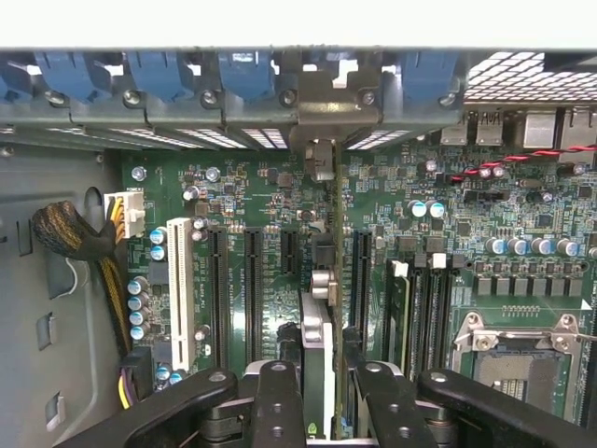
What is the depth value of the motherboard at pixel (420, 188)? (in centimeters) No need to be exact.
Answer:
20 centimeters
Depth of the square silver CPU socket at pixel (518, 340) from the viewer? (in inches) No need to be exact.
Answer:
8 inches
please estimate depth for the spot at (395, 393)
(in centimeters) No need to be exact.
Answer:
9 centimeters
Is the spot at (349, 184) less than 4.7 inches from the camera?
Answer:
no
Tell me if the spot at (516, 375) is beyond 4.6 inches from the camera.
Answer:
yes
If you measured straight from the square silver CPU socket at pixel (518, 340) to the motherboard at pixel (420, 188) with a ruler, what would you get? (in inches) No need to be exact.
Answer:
4 inches
